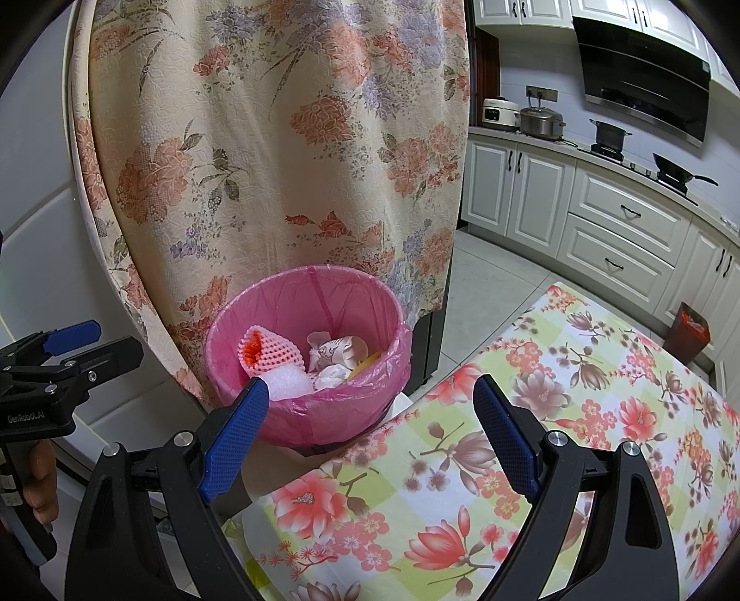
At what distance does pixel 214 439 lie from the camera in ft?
0.225

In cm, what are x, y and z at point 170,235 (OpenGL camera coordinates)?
(-22.3, 7.7, -25.1)

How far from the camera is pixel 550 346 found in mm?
349

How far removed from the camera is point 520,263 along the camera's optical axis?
163.8 centimetres

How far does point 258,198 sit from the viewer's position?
34.1 cm

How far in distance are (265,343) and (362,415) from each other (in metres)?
0.176

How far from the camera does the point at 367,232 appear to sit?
0.421m

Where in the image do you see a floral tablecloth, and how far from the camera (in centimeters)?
(578, 416), 25.6 centimeters

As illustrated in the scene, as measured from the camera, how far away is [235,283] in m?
0.372

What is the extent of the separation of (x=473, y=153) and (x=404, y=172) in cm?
148.2

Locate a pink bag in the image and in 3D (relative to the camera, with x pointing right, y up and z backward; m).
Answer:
[352,412], at (-0.017, -0.093, -0.238)

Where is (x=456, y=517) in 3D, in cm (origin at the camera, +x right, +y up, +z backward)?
(7.8, -19.4, -20.0)

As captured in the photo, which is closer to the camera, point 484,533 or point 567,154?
point 484,533

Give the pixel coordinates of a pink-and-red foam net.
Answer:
[268, 354]

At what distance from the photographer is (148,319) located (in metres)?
0.261

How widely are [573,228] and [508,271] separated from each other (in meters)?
0.488

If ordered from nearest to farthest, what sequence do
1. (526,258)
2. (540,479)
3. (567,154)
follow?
(540,479) → (567,154) → (526,258)

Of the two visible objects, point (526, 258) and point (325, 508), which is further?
point (526, 258)

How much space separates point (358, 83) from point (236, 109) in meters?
0.165

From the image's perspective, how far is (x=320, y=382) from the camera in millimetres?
381

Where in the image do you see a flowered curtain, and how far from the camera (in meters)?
[278, 162], 0.331 meters

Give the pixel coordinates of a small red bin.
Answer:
[689, 331]
